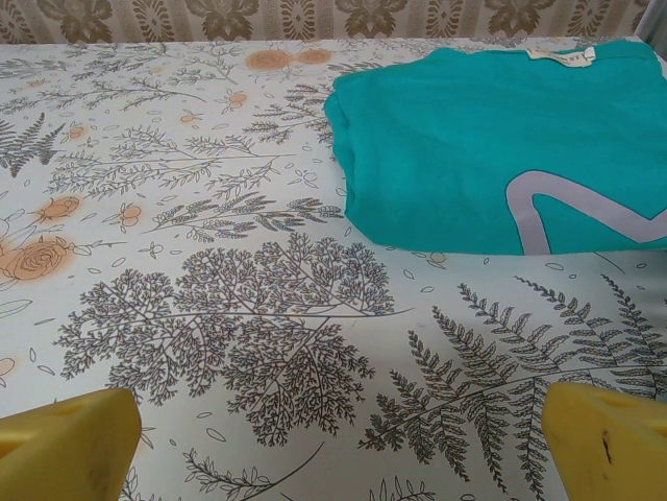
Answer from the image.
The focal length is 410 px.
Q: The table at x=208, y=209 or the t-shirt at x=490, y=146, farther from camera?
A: The table lies farther out.
